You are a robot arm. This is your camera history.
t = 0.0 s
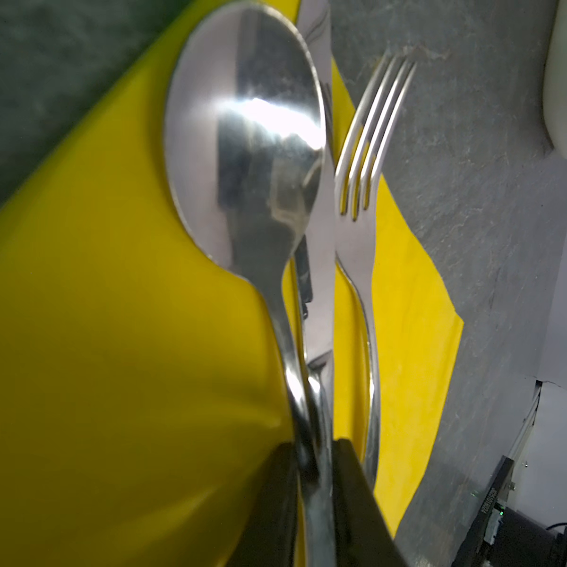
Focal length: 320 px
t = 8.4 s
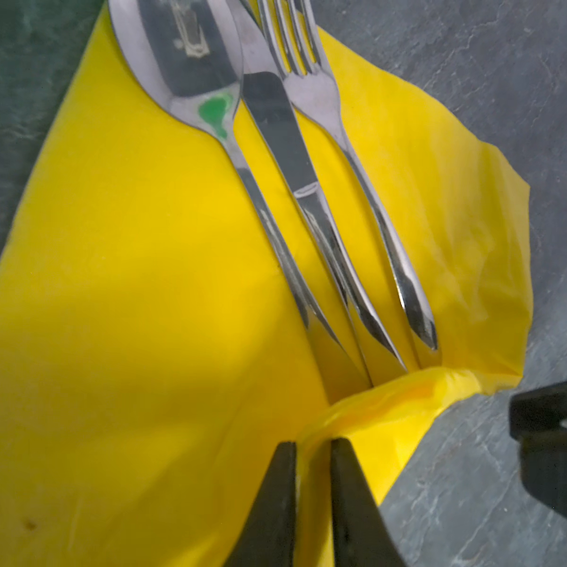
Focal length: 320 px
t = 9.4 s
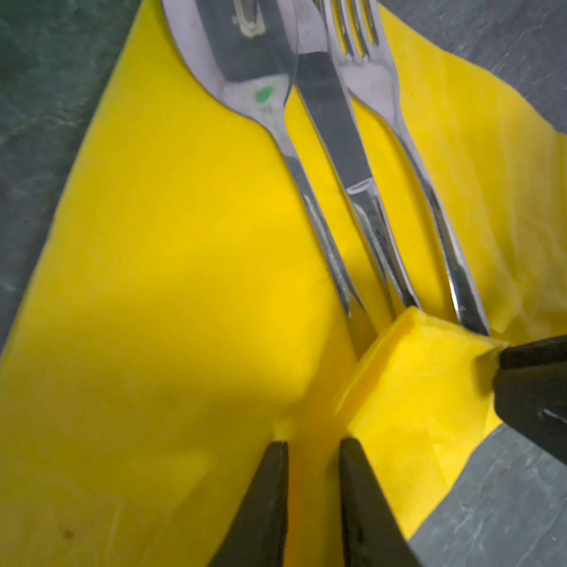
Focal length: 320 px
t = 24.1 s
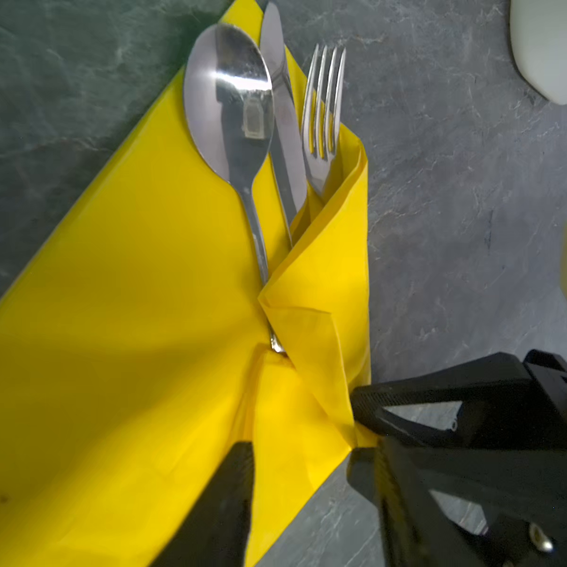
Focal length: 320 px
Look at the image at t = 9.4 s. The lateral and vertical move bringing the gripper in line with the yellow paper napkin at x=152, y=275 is 4 centimeters to the left and 5 centimeters up.
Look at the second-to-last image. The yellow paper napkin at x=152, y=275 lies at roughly 9 centimeters from the camera.
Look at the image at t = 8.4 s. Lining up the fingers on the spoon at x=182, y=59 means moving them 4 centimeters to the left and 10 centimeters up.
